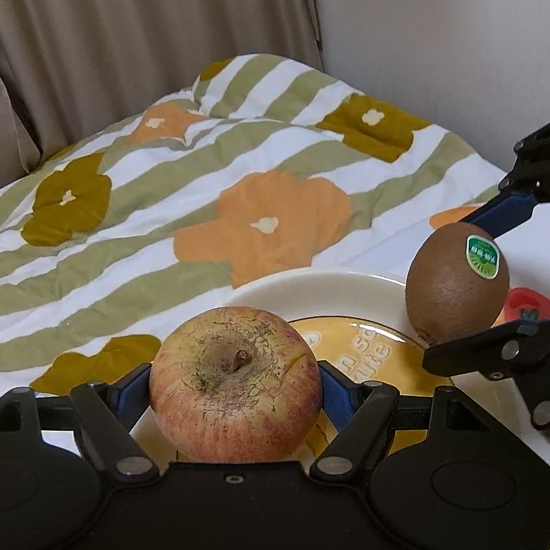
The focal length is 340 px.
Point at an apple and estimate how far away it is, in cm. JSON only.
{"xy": [235, 391], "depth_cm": 11.1}
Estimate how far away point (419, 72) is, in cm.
68.8
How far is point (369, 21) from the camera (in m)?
0.706
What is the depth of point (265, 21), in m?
0.908
